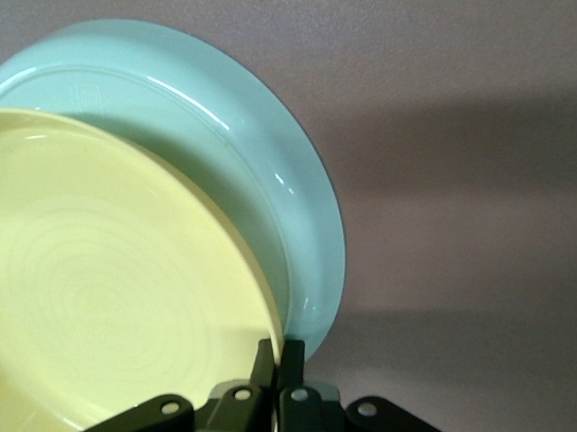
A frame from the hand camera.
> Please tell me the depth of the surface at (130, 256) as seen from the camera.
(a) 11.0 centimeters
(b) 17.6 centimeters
b
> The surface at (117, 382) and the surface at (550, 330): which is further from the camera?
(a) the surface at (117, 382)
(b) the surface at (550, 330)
a
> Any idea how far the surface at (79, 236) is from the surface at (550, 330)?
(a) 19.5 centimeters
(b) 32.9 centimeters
a
